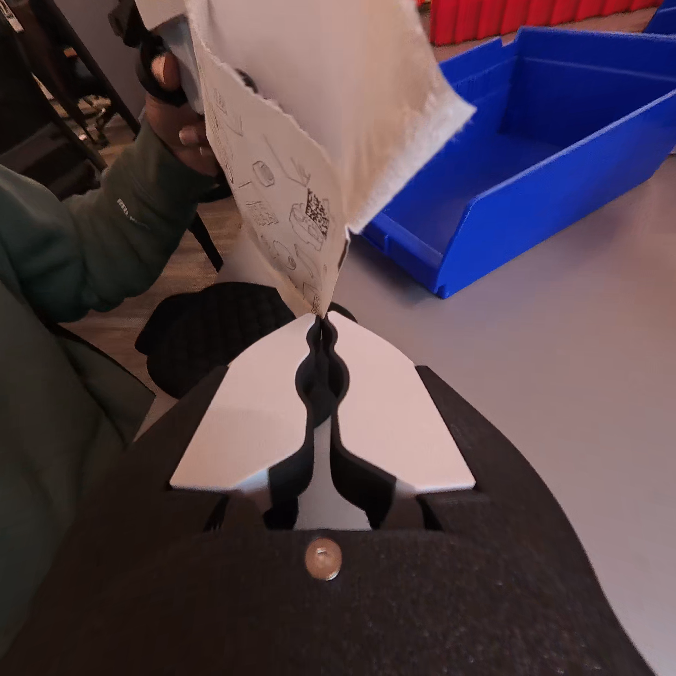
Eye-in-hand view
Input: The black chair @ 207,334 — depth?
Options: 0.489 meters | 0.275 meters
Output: 0.275 meters
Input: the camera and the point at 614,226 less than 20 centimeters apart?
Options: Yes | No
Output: No
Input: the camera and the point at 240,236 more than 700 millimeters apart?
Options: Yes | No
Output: No
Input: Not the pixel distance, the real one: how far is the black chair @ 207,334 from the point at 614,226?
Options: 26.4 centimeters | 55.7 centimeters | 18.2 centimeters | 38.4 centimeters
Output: 38.4 centimeters
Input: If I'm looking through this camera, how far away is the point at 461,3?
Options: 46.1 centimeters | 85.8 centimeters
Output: 46.1 centimeters
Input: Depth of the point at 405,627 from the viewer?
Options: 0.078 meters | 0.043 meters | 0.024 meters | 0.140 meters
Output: 0.043 meters
